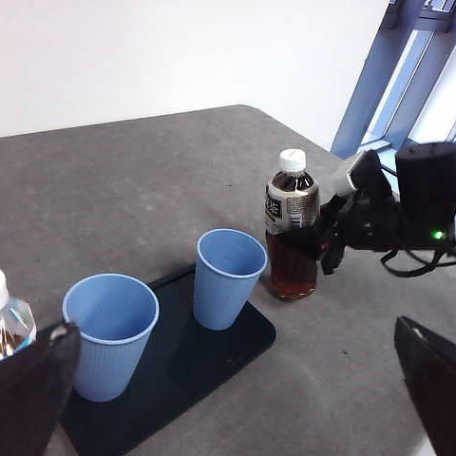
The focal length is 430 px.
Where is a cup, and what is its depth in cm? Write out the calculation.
Pixel: (112, 308)
Edge pixels: (105, 274), (123, 391)
Apparent size = sqrt((123 - 105)^2 + (391 - 274)^2) = 118 px
Real size ≈ 12.1 cm
Depth = focal length * real size / apparent size = 430 * 12.1 / 118 = 44.1 cm
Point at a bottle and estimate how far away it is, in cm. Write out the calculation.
Pixel: (292, 192)
Edge pixels: (266, 224), (312, 224)
Apparent size = 312 - 266 = 46 px
Real size ≈ 5.9 cm
Depth = focal length * real size / apparent size = 430 * 5.9 / 46 = 55.2 cm
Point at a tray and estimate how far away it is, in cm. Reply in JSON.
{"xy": [188, 360], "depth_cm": 49.9}
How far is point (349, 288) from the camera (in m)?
0.69
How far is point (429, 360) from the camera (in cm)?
10.0
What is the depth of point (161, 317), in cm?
54.0
